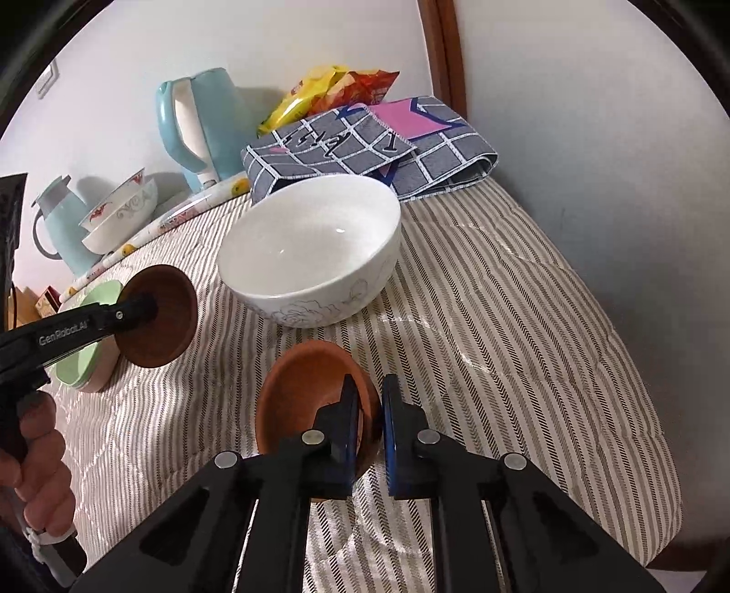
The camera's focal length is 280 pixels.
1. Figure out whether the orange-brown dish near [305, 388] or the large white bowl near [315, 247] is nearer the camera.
The orange-brown dish.
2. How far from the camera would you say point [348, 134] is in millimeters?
281 millimeters.
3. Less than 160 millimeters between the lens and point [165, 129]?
No.
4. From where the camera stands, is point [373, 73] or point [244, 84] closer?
Point [373, 73].
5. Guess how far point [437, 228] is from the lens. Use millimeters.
230 millimeters.
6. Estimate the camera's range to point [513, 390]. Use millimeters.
140 millimeters.
